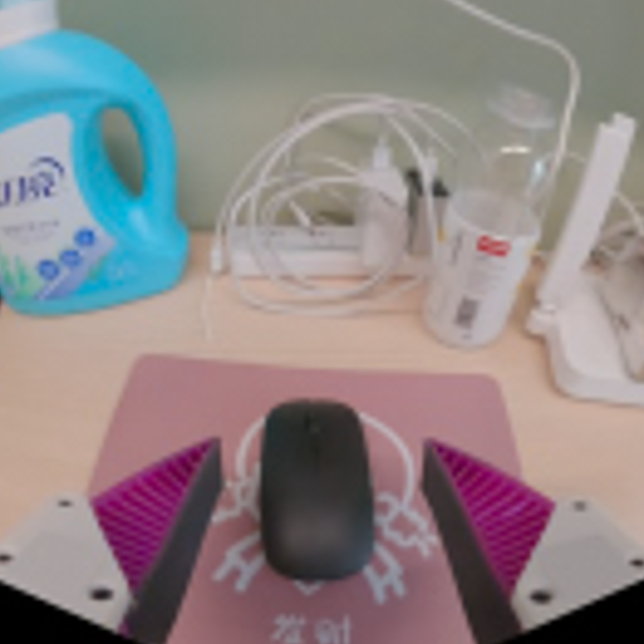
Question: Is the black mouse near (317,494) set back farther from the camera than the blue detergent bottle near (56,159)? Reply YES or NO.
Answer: NO

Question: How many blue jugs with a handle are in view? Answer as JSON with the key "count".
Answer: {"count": 1}

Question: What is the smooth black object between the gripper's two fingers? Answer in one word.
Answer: Mouse

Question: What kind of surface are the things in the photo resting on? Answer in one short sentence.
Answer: They are resting on a light wood-coloured tabletop against a pale green wall.

